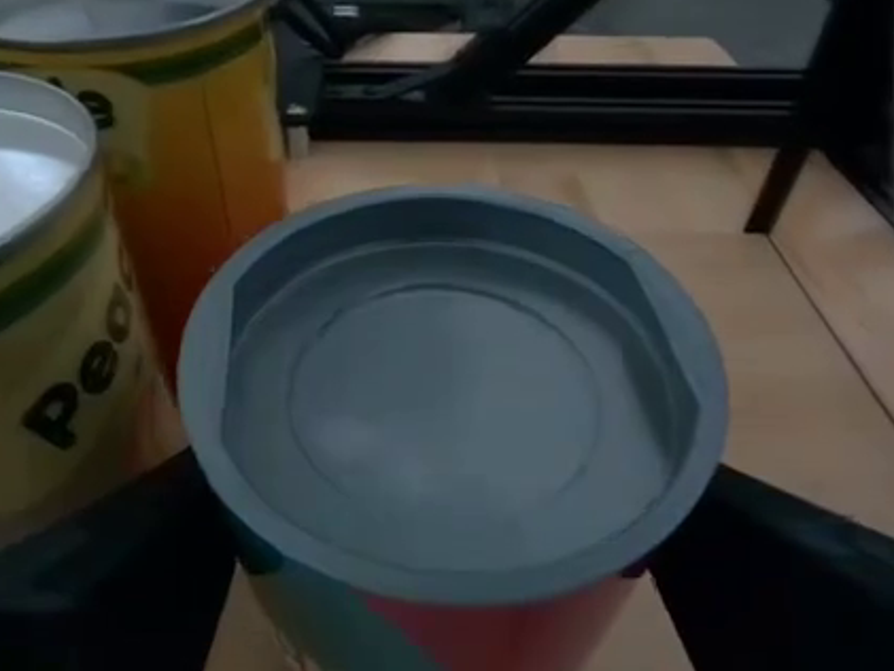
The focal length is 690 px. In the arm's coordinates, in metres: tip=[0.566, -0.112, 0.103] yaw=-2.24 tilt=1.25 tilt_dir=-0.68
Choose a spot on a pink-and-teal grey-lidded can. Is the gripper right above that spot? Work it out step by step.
Pink-and-teal grey-lidded can: at (453, 425)
Where the gripper would land: (452, 474)
Error right in the picture ≈ -0.003 m
Error up in the picture ≈ -0.012 m, ignoring height (the point only appears above the landing spot because of the viewpoint)
Picture right, in the arm's axes = (cos(yaw), sin(yaw)) = (cos(-2.24), sin(-2.24)) = (-0.620, -0.784)
Picture up, in the arm's axes = (-sin(yaw), cos(yaw)) = (0.784, -0.620)
Move = error right · picture right + error up · picture up = -0.003 · (-0.620, -0.784) + (-0.012) · (0.784, -0.620) = (-0.008, 0.010) m
Goal = tip + move = (0.566, -0.112) + (-0.008, 0.010) = (0.558, -0.102) m
Length of the move = √((-0.008)² + 0.010²) = 0.013 m
Lined up (within 0.02 m)? 0.013 < 0.02, so yes
